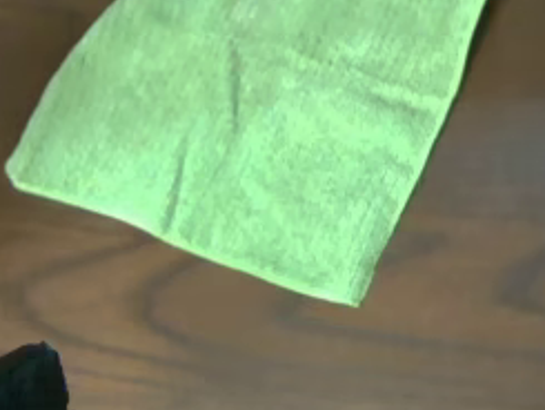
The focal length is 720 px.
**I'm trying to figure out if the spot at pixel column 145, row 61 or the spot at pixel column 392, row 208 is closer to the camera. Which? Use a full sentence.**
Looking at the spot at pixel column 145, row 61 and the spot at pixel column 392, row 208, what sits nearer the lens is the spot at pixel column 392, row 208.

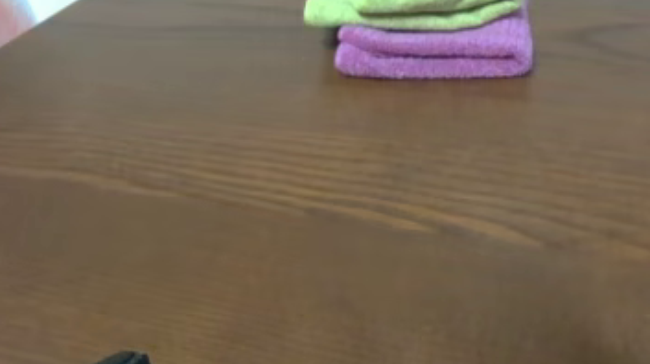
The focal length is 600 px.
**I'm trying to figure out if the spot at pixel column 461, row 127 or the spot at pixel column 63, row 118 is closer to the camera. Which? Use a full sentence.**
Looking at the spot at pixel column 461, row 127 and the spot at pixel column 63, row 118, what sits nearer the lens is the spot at pixel column 461, row 127.

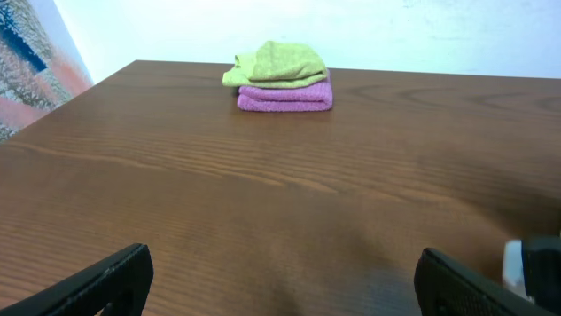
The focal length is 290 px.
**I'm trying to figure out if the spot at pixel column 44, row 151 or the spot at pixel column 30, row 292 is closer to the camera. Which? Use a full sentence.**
Looking at the spot at pixel column 44, row 151 and the spot at pixel column 30, row 292, what sits nearer the lens is the spot at pixel column 30, row 292.

